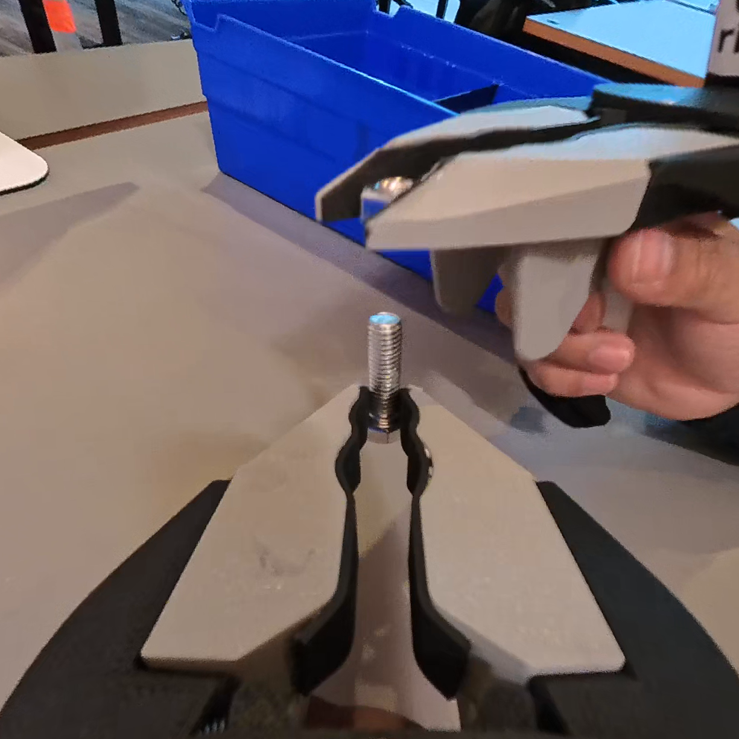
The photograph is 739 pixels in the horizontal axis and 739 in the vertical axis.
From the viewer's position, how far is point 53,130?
0.41m

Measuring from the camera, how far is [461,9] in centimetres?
208.1

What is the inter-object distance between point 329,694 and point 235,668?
0.11 meters

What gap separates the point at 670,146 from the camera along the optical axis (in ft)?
0.41

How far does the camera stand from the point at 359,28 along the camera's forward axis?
1.580 ft

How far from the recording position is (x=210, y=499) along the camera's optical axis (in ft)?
0.29

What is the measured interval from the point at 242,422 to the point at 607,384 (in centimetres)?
15.9

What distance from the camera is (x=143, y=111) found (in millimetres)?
473

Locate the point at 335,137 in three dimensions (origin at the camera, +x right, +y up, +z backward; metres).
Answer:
(-0.020, 0.140, -0.326)

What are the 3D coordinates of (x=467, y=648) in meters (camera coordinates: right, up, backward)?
(0.014, -0.039, -0.062)

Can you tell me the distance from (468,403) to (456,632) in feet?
0.67

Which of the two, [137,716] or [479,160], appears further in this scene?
[479,160]

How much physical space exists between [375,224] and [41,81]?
0.52 m

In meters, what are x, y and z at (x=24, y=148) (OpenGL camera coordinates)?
(-0.243, 0.152, -0.378)

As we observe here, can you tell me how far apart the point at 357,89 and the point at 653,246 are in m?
0.22

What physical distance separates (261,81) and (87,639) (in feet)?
1.14

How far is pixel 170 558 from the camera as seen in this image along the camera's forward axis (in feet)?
0.25

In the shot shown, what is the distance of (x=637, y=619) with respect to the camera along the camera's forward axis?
0.06 metres

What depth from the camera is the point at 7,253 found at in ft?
0.96
